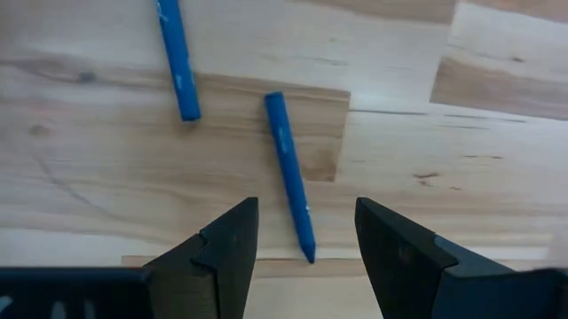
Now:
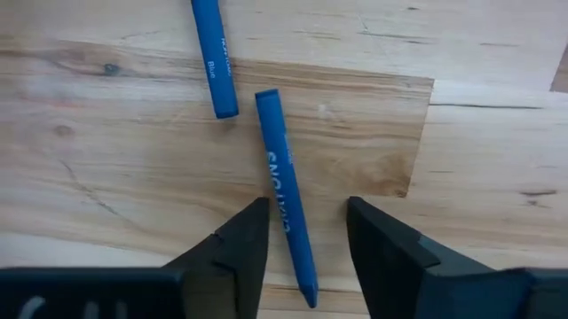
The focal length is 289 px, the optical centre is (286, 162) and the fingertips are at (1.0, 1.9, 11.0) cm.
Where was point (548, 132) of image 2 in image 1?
[430, 131]
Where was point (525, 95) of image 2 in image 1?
[413, 104]
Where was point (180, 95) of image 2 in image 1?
[149, 101]
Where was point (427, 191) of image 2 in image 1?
[349, 176]
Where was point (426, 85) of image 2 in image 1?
[345, 96]
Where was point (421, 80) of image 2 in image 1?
[341, 92]
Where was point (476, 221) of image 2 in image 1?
[385, 197]
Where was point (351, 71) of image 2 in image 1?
[290, 84]
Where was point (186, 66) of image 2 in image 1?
[154, 77]
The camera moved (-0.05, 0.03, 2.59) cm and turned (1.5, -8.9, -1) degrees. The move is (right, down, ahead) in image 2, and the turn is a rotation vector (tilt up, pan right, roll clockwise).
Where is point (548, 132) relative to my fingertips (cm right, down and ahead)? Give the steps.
Match in image 1: (430, 131)
Lens distortion: small
With the camera's turn undone = (430, 131) rotated by (-1.5, 8.9, 1) degrees = (491, 139)
Parallax in x = 491 − 548 = -57 px
Pixels from centre = 491 − 286 = 205 px
Depth = (focal length × move right − pixels from centre × move ahead) ÷ parallax = (289 × (-0.05) − 205 × 2.59) ÷ (-57) = (-14.45 − 530.95) ÷ (-57) = -545.4 ÷ (-57) = 9.6 cm
Right of the camera ≈ 8.9 cm
Down from the camera ≈ -1.0 cm
From the fingertips = (right, down, depth) − fingertips = (8.9, -1.0, 9.6) − (1.0, 1.9, 11.0) = (7.9, -2.9, -1.4) cm
Between the fingers? no
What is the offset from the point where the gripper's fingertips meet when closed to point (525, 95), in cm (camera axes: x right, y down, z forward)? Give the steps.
Match in image 1: (413, 104)
Lens distortion: small
With the camera's turn undone = (413, 104) rotated by (-1.5, 8.9, 1) degrees = (471, 110)
Parallax in x = 471 − 525 = -54 px
Pixels from centre = 471 − 286 = 185 px
Depth = (focal length × move right − pixels from centre × move ahead) ÷ parallax = (289 × (-0.05) − 185 × 2.59) ÷ (-54) = (-14.45 − 479.15) ÷ (-54) = -493.6 ÷ (-54) = 9.1 cm
Right of the camera ≈ 7.7 cm
Down from the camera ≈ -2.2 cm
From the fingertips = (right, down, depth) − fingertips = (7.7, -2.2, 9.1) − (1.0, 1.9, 11.0) = (6.7, -4.1, -1.9) cm
Between the fingers? no
